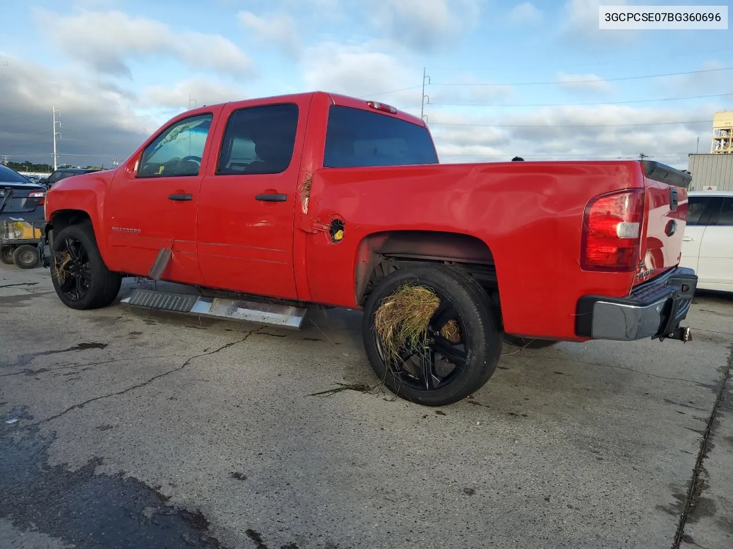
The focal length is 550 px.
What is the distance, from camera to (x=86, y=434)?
303 cm

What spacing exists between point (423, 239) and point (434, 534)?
1.83 metres

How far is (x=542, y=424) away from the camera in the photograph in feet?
11.0

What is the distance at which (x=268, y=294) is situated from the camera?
430 centimetres

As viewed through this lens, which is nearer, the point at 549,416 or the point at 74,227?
the point at 549,416

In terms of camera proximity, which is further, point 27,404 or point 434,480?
point 27,404

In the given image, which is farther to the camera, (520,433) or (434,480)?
(520,433)

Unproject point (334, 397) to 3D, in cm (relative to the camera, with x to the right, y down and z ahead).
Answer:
(-21, 82, 365)

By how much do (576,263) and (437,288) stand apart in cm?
83

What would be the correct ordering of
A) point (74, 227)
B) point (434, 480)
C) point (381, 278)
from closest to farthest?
point (434, 480), point (381, 278), point (74, 227)

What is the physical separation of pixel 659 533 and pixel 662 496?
33cm

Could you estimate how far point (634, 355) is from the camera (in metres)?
4.87

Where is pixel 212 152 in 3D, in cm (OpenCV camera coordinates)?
(-128, -102, 460)

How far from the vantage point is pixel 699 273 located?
7.38 m

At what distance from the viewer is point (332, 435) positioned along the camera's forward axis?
309 centimetres

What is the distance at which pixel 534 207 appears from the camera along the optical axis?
9.57 ft

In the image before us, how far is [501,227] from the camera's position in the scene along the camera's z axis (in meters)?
3.03

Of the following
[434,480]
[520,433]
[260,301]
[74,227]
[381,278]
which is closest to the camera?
[434,480]

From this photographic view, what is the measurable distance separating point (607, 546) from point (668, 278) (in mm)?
1902

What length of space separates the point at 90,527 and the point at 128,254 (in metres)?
3.43

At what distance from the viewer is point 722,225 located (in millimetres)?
7336

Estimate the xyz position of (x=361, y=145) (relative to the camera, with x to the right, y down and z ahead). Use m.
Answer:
(-0.04, -1.03, 4.38)

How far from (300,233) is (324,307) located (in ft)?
2.55
